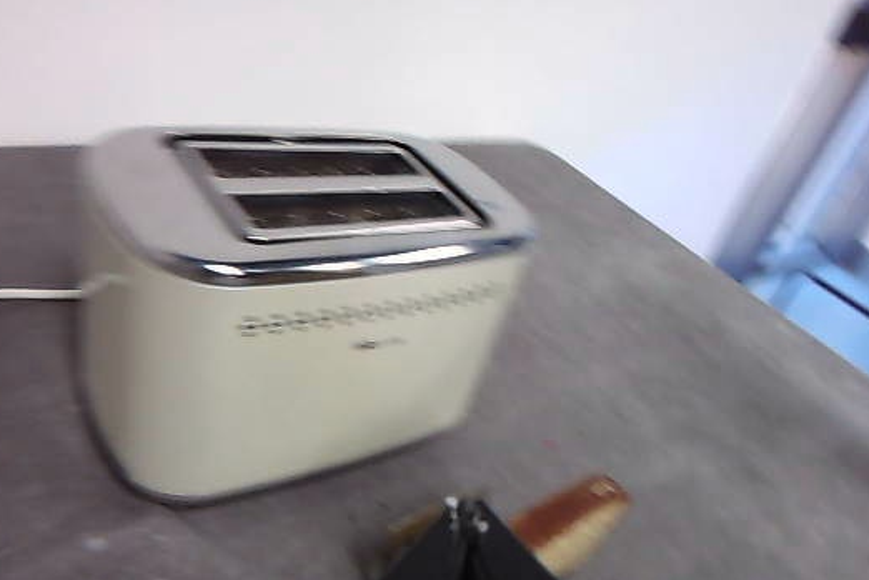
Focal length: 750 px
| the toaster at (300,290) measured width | 24.6 cm. |
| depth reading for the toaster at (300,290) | 36.8 cm. |
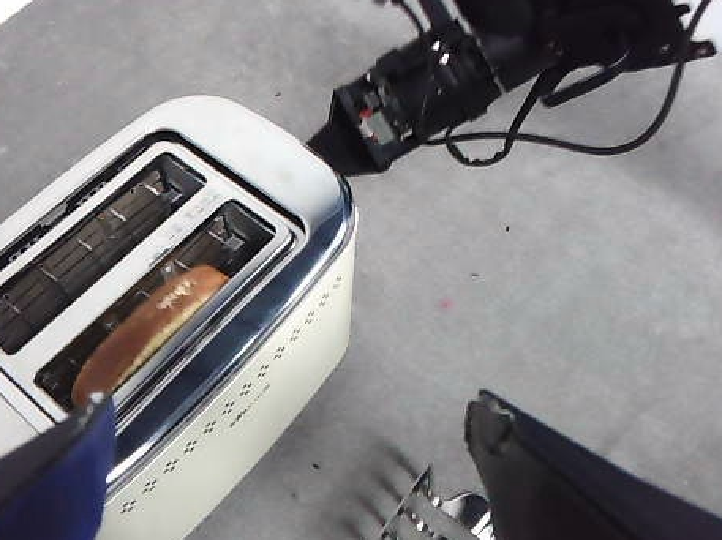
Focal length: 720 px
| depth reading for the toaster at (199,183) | 40.8 cm. |
